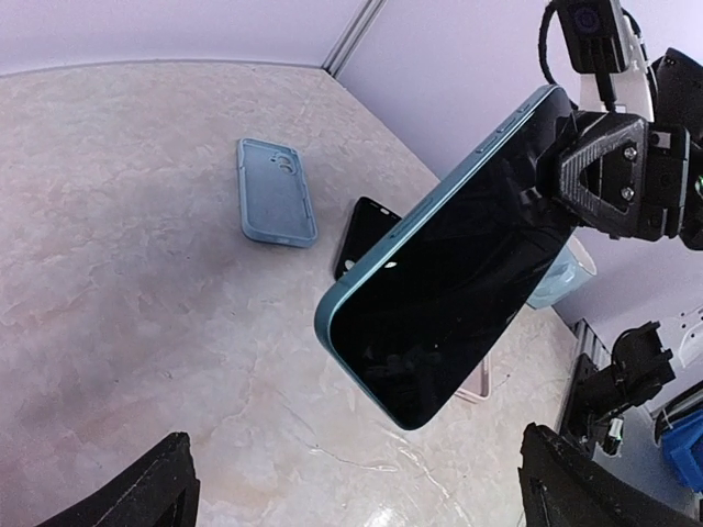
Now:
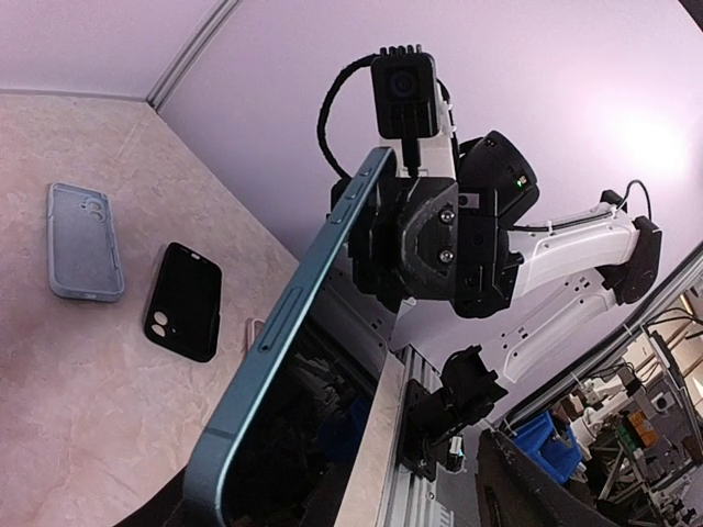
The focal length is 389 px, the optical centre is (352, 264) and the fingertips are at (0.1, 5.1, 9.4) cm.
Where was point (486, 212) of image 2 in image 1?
[676, 153]
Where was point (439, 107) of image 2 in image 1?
[630, 41]
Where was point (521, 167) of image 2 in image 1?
out of view
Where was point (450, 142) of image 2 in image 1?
[646, 77]
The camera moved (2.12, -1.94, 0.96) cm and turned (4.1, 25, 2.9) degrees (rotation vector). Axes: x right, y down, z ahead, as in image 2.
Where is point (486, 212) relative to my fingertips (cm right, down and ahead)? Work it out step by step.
Same point in image 1: (676, 153)
Lens distortion: too large to triangulate
Depth ≈ 21.7 cm
Right of the camera ≈ 7.8 cm
Down from the camera ≈ -3.0 cm
Offset = (right, down, depth) - fingertips = (7.8, -3.0, 21.7) - (0.1, 5.1, 9.4) = (7.7, -8.1, 12.3) cm
Between the fingers? no
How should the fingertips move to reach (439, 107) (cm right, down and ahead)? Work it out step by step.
Same point in image 1: (630, 41)
Lens distortion: too large to triangulate
Depth ≈ 20.8 cm
Right of the camera ≈ 5.0 cm
Down from the camera ≈ -9.1 cm
Offset = (right, down, depth) - fingertips = (5.0, -9.1, 20.8) - (0.1, 5.1, 9.4) = (4.9, -14.2, 11.4) cm
Between the fingers? no
